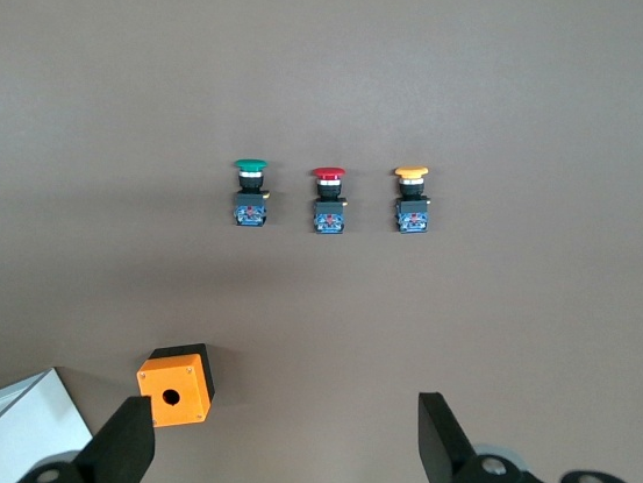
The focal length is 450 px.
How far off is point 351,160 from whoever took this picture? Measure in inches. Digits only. 21.7
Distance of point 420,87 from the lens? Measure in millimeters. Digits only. 532
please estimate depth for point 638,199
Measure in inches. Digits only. 22.2
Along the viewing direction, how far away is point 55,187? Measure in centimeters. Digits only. 55.2
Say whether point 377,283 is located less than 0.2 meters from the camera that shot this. no
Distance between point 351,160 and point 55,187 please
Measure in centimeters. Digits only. 37.0
